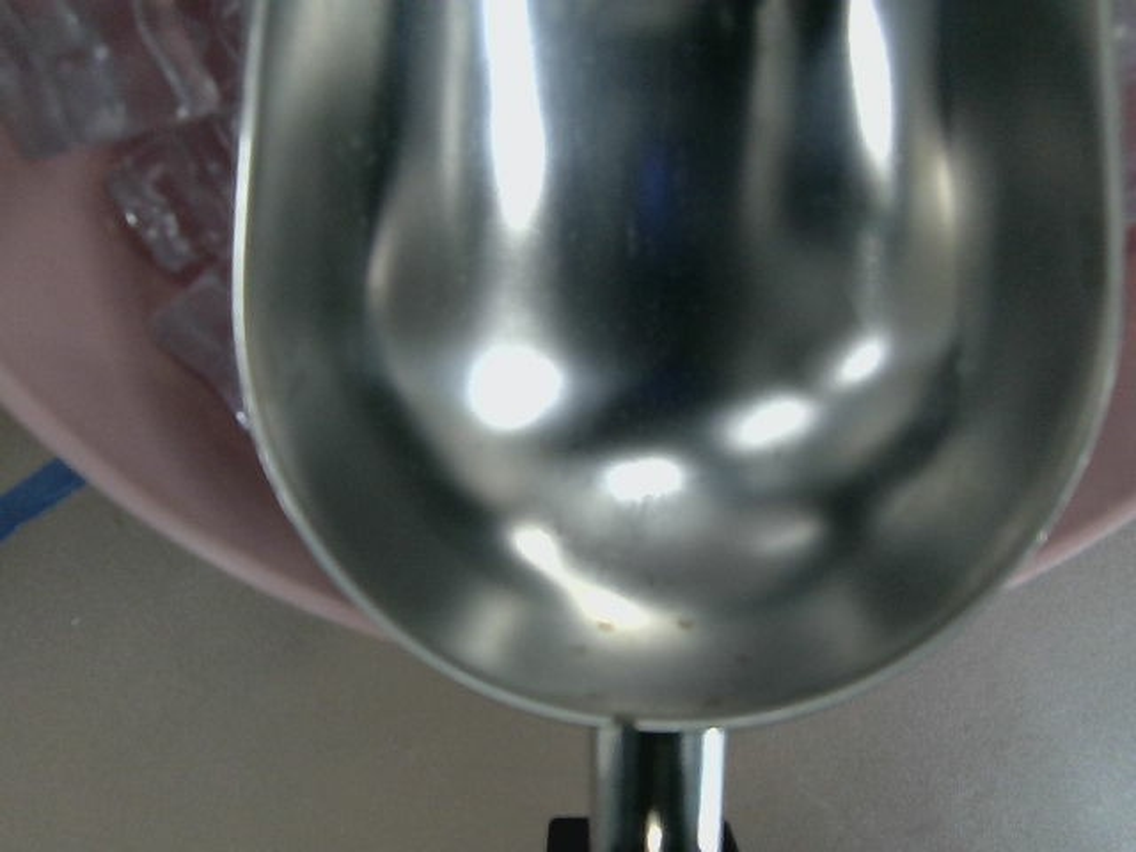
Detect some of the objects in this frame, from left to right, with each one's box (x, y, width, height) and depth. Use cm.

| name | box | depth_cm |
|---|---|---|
| blue strip | [0, 460, 85, 81] | 21.1 |
| pink bowl | [0, 133, 1136, 497] | 11.3 |

